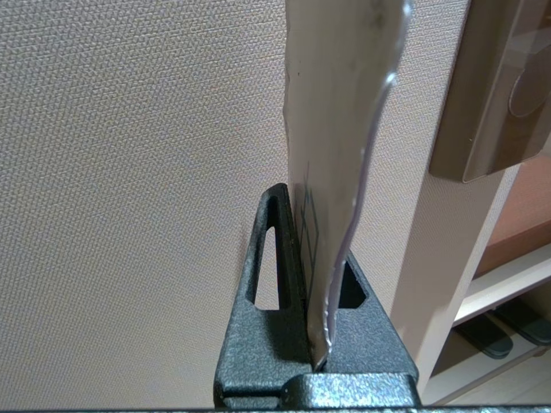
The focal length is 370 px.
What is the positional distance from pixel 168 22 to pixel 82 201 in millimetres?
73

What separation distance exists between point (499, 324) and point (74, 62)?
3.949ft

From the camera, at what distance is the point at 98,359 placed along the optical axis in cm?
18.8

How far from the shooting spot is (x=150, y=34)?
0.124 metres

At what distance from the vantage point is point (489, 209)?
292 millimetres

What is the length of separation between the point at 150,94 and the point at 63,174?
0.043 metres

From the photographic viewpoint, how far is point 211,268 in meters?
0.192

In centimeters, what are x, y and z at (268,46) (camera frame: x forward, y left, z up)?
(14.5, 0.3, 6.2)

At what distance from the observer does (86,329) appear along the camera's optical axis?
6.88 inches

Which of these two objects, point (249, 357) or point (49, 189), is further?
point (49, 189)

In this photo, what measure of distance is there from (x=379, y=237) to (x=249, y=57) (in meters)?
0.149

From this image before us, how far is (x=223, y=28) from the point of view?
134 millimetres

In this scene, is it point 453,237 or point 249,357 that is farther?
point 453,237

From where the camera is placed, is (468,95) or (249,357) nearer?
(249,357)

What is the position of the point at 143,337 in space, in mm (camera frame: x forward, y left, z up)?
(195, 71, -70)

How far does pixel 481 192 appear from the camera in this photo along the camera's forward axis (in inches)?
10.75

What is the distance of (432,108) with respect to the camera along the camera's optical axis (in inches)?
7.96

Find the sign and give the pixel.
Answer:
(336, 115)
